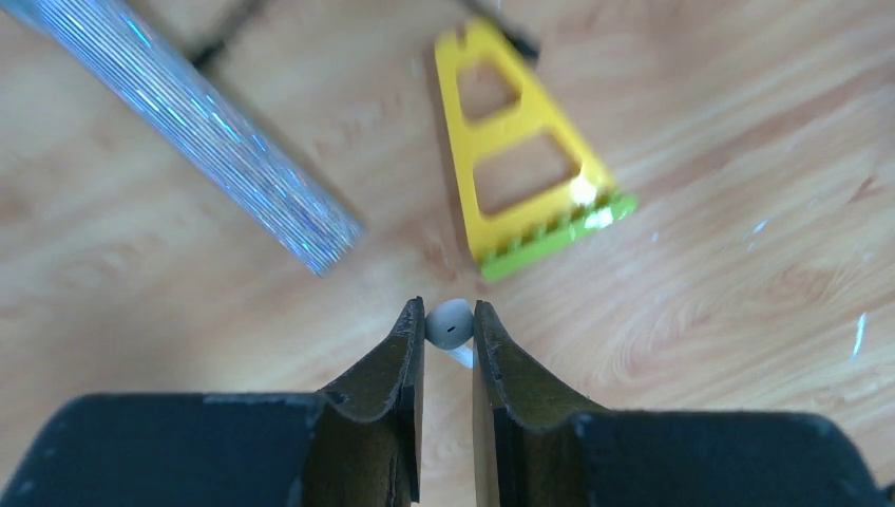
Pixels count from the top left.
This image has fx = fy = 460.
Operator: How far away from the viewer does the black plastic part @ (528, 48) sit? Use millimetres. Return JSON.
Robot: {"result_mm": 267}
